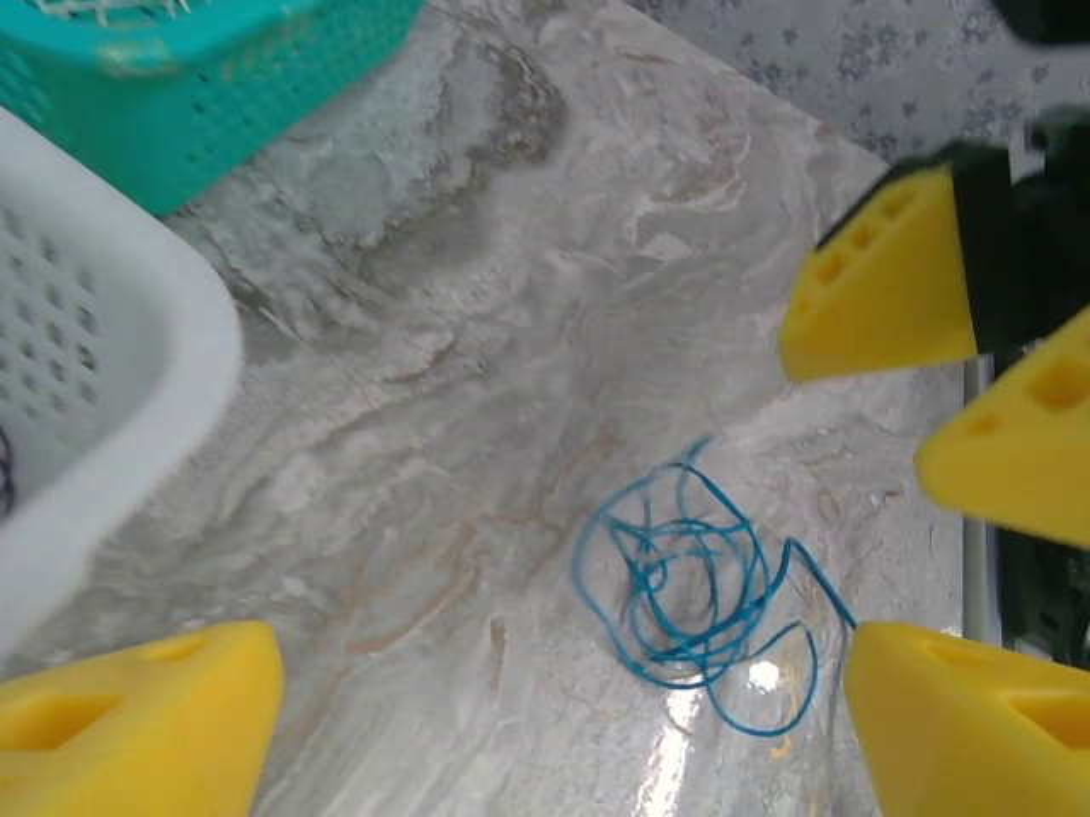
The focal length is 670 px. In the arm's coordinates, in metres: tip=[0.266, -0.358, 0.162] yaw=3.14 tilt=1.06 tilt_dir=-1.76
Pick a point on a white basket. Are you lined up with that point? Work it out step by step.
White basket: pixel (120, 322)
Going straight down, the gripper lands at: (419, 764)
Gap right in the image ≈ -0.091 m
Gap up in the image ≈ 0.080 m
Image right, in the arm's axes = (cos(yaw), sin(yaw)) = (cos(3.14), sin(3.14)) = (-1.000, 0.002)
Image up, in the arm's axes = (-sin(yaw), cos(yaw)) = (-0.002, -1.000)
Move = gap right · image right + gap up · image up = -0.091 · (-1.000, 0.002) + 0.080 · (-0.002, -1.000) = (0.091, -0.080) m
Target = tip + move = (0.266, -0.358) + (0.091, -0.080) = (0.357, -0.438) m
Length of the move = √(0.091² + (-0.080)²) = 0.121 m
Lined up (within 0.02 m)? 0.121 ≥ 0.02, so no
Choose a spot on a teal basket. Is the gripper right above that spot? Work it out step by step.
Teal basket: pixel (160, 97)
Going straight down, the gripper lands at: (419, 764)
Gap right in the image ≈ -0.111 m
Gap up in the image ≈ 0.172 m
Image right, in the arm's axes = (cos(yaw), sin(yaw)) = (cos(3.14), sin(3.14)) = (-1.000, 0.002)
Image up, in the arm's axes = (-sin(yaw), cos(yaw)) = (-0.002, -1.000)
Move = gap right · image right + gap up · image up = -0.111 · (-1.000, 0.002) + 0.172 · (-0.002, -1.000) = (0.111, -0.172) m
Target = tip + move = (0.266, -0.358) + (0.111, -0.172) = (0.377, -0.530) m
Length of the move = √(0.111² + (-0.172)²) = 0.205 m
Lined up (within 0.02 m)? 0.205 ≥ 0.02, so no
